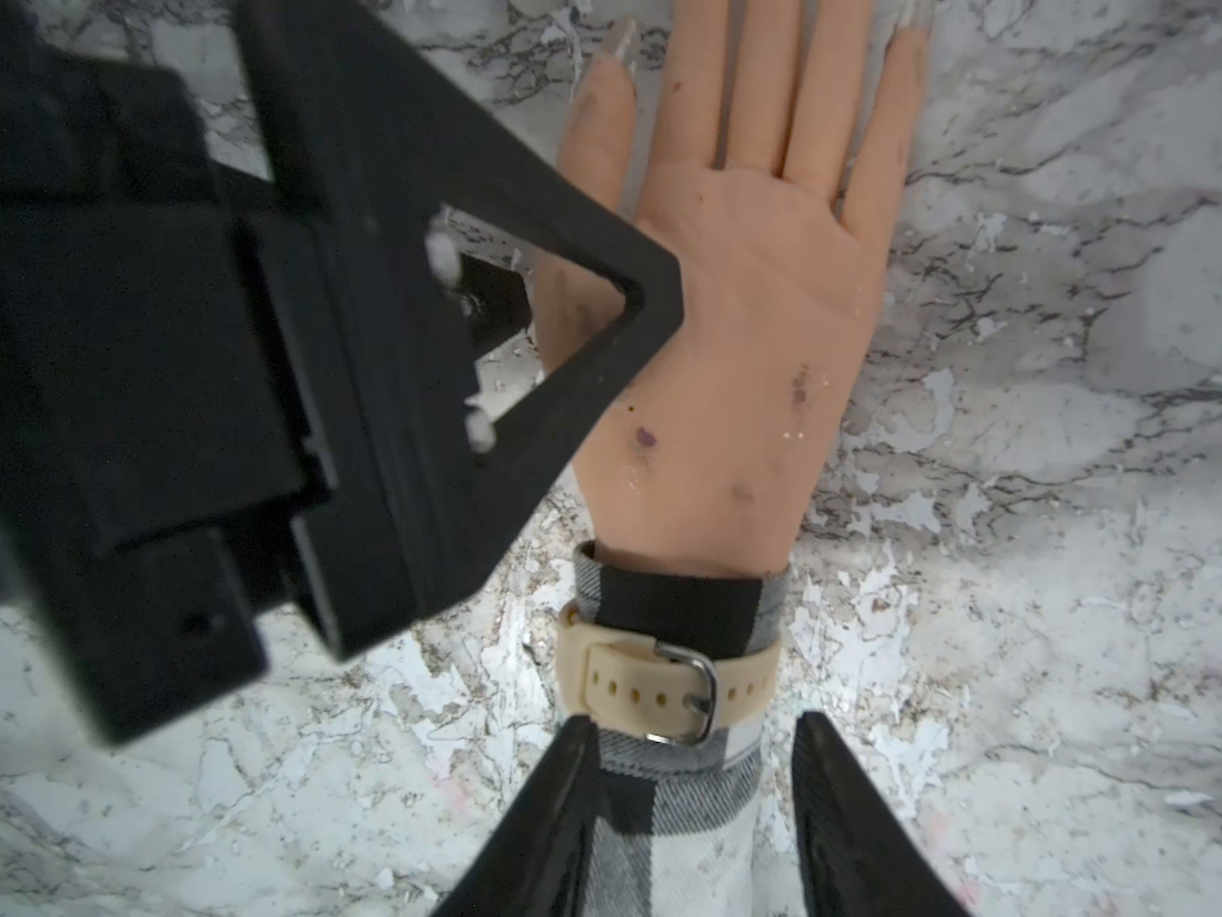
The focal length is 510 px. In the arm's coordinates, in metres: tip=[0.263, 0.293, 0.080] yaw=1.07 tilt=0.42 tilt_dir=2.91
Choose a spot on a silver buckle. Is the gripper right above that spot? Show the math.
Silver buckle: at (675, 654)
Where the gripper would land: (693, 700)
Gap right in the picture ≈ -0.003 m
Gap up in the picture ≈ 0.008 m
Picture right, in the arm's axes = (cos(yaw), sin(yaw)) = (cos(1.07), sin(1.07)) = (0.480, 0.877)
Picture up, in the arm's axes = (-sin(yaw), cos(yaw)) = (-0.877, 0.480)
Move = gap right × picture right + gap up × picture up = -0.003 × (0.480, 0.877) + 0.008 × (-0.877, 0.480) = (-0.008, 0.001) m
New position = tip + move = (0.263, 0.293) + (-0.008, 0.001) = (0.255, 0.294) m
Distance to move = √((-0.008)² + 0.001²) = 0.008 m
Lined up (within 0.02 m)? 0.008 < 0.02, so yes
